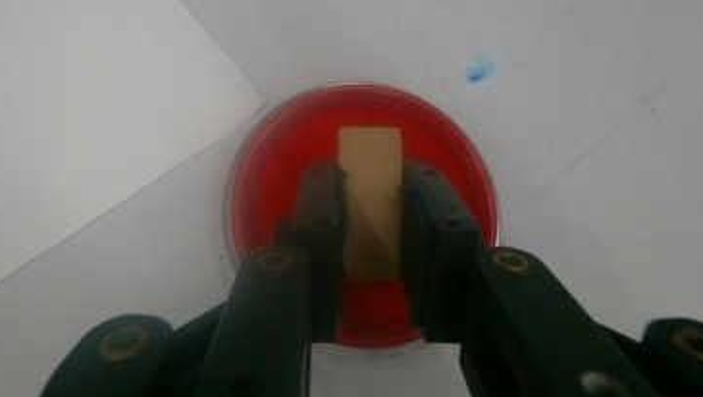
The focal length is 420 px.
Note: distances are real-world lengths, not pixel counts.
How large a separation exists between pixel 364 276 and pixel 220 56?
3.59 inches

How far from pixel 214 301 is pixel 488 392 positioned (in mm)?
80

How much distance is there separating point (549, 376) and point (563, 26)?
6.08 inches

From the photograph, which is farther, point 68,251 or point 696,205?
point 696,205

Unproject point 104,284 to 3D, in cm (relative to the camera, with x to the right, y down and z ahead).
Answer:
(-7.0, 2.4, 11.6)

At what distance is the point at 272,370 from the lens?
5.2 cm

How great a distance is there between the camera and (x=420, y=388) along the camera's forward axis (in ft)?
0.40

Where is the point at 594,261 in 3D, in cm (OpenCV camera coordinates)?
(8.0, 2.0, 14.1)

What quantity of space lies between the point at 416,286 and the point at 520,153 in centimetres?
8.4

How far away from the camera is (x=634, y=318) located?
138 mm

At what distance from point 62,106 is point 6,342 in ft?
0.23

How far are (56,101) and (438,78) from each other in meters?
0.13

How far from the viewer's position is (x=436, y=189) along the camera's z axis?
8.8 cm

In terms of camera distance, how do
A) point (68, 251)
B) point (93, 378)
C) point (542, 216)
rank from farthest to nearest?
point (542, 216), point (68, 251), point (93, 378)

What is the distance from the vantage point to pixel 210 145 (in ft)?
0.43

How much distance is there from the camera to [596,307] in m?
0.14

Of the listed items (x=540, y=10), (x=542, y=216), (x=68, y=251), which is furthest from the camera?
(x=540, y=10)

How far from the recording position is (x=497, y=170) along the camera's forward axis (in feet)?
0.47

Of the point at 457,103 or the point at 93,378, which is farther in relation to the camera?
the point at 457,103

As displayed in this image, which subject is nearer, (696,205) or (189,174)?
(189,174)

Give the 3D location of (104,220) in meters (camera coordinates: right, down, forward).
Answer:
(-0.073, 0.007, 0.120)

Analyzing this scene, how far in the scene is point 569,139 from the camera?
151 millimetres

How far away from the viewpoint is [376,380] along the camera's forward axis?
12.1 cm
